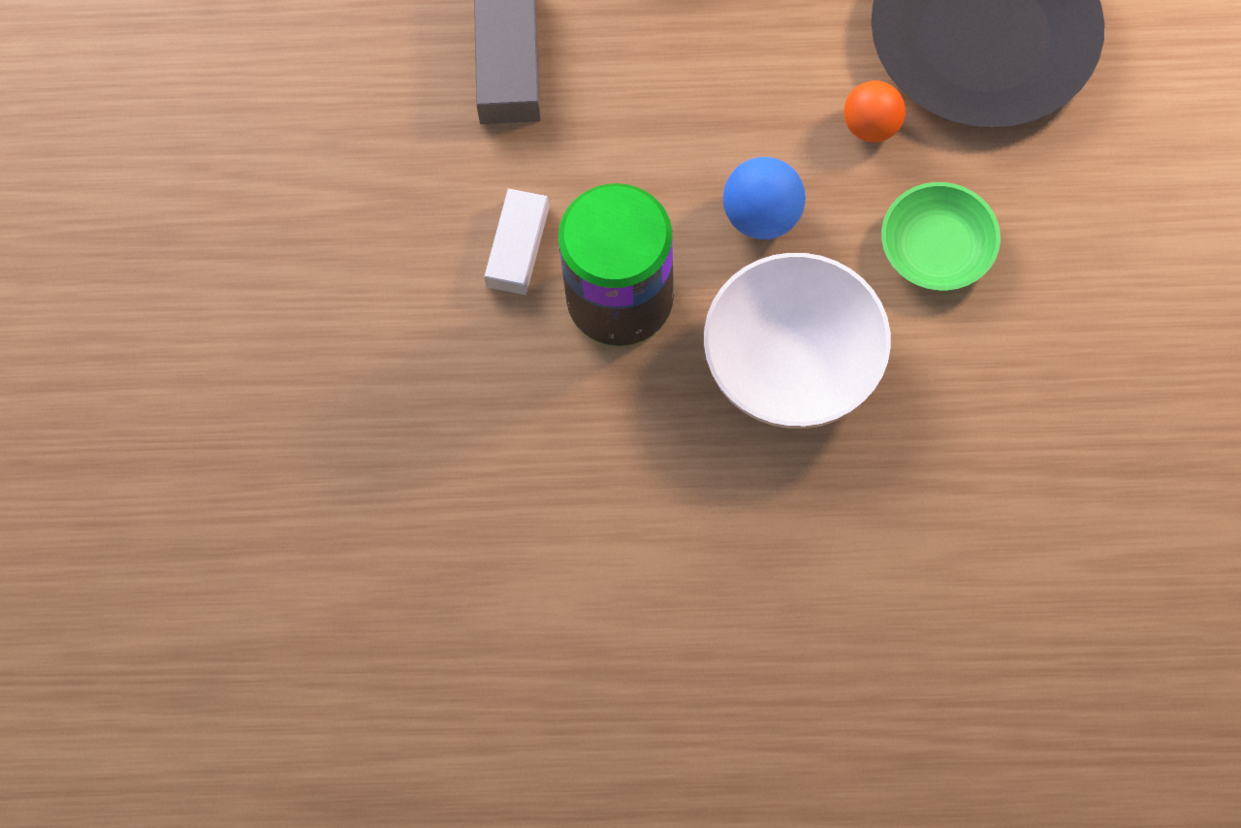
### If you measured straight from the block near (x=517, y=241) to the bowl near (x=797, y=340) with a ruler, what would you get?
0.20 metres

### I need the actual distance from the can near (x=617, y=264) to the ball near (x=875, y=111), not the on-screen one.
0.24 metres

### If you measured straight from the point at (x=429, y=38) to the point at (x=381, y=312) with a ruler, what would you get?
0.22 metres

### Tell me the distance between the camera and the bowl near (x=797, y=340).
1.55 metres

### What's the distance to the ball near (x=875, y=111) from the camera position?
1.56 metres

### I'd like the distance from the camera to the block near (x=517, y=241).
1.56 metres

